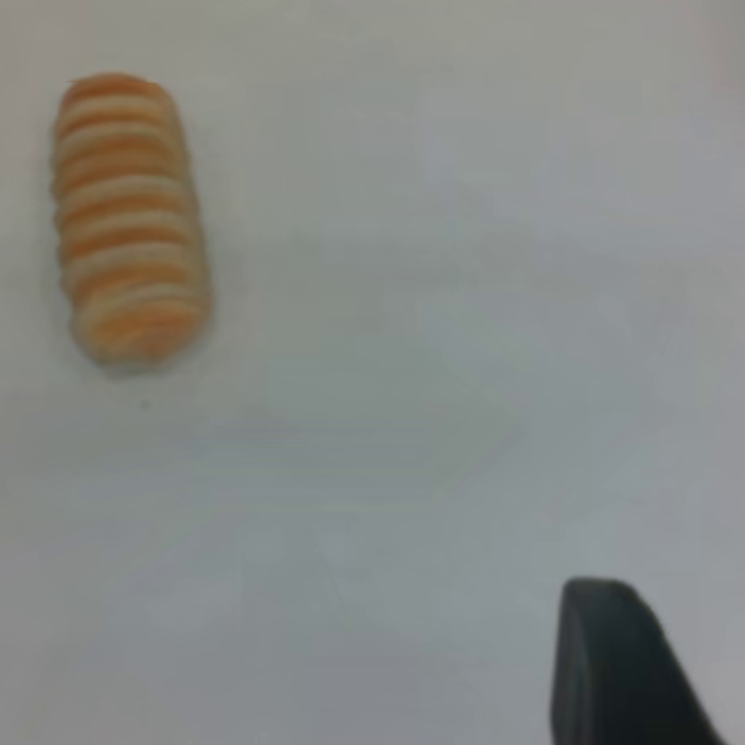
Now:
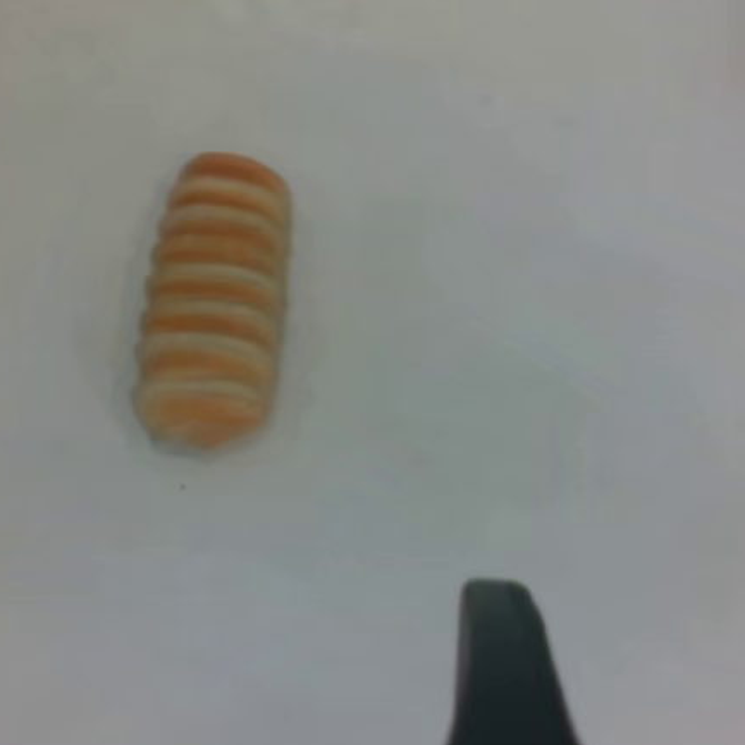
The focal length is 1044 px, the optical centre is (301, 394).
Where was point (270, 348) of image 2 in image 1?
[192, 246]
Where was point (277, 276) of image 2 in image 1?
[181, 178]
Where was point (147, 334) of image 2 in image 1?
[67, 265]
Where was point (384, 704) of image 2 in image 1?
[393, 553]
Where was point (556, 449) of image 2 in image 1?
[498, 277]
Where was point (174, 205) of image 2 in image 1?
[61, 136]
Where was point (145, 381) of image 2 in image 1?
[77, 309]
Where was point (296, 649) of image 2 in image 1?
[294, 525]
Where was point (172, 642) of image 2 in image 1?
[171, 550]
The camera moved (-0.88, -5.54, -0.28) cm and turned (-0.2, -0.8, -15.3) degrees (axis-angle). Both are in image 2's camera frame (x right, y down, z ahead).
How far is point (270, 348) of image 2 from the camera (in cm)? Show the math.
Match in image 1: (192, 246)
Lens distortion: small
Without the rotation = (192, 246) rotated by (0.2, 0.8, 15.3) degrees = (250, 221)
Parallax in y = 221 - 348 = -127 px
Pixels from centre = 221 - 394 = -173 px
Depth = (focal length * move down - pixels from centre * move ahead) / parallax = (1044 * (-5.54) - (-173) * (-0.28)) / (-127) = (-5783.76 - 48.44) / (-127) = -5832.2 / (-127) = 45.9 cm
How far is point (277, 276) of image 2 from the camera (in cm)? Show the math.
Match in image 1: (181, 178)
Lens distortion: small
Without the rotation = (181, 178) rotated by (0.2, 0.8, 15.3) degrees = (257, 152)
Parallax in y = 152 - 276 = -124 px
Pixels from centre = 152 - 394 = -242 px
Depth = (focal length * move down - pixels from centre * move ahead) / parallax = (1044 * (-5.54) - (-242) * (-0.28)) / (-124) = (-5783.76 - 67.76) / (-124) = -5851.52 / (-124) = 47.2 cm
